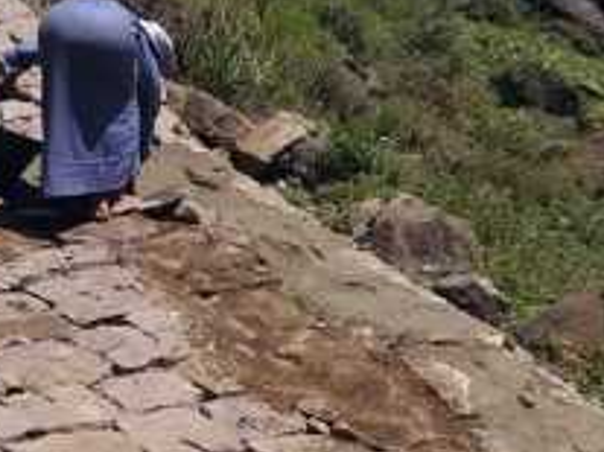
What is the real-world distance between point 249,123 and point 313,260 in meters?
2.71

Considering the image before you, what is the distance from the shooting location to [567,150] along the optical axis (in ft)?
60.8

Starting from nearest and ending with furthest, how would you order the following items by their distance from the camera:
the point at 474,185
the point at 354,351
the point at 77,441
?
the point at 77,441 < the point at 354,351 < the point at 474,185

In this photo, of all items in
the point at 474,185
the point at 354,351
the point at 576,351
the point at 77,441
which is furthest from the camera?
the point at 474,185

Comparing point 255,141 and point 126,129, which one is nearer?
point 126,129

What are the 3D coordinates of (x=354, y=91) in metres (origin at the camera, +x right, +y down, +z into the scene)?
(0.48, -1.27, 14.03)

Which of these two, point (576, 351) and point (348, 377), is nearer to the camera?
point (348, 377)

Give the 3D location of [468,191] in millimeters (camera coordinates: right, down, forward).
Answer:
(1405, -299, 12938)

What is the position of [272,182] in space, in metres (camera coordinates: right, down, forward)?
(-0.19, -0.28, 9.37)

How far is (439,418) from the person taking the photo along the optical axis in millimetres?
5900

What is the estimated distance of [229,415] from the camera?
5.50m

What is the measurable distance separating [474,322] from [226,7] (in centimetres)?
707

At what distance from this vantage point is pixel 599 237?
14.5m

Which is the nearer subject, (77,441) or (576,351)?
(77,441)

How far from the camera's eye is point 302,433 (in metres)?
5.47

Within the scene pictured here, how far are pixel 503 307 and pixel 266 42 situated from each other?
5.35 m

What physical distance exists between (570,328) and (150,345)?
3973 mm

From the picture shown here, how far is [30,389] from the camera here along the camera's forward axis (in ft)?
17.9

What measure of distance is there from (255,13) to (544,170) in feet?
12.1

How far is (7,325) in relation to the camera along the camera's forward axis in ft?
19.6

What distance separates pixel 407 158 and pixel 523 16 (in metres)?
13.8

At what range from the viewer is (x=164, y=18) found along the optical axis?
11.7 meters

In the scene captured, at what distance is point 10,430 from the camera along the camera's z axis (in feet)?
16.8
